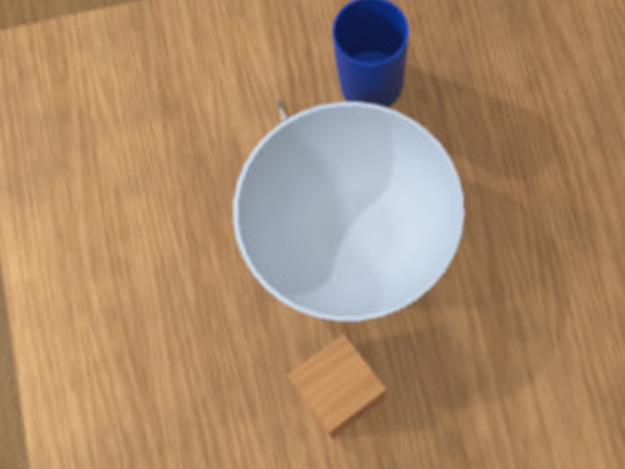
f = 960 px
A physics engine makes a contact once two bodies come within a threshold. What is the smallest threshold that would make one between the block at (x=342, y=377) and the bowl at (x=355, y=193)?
0.4 in.
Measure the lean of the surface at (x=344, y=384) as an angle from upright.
90°.
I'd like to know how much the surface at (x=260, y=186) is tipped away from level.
63°.
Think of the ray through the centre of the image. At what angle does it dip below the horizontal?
72°.
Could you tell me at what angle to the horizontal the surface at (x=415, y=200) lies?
42°.
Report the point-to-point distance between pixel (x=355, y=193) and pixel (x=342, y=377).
6.0 in.
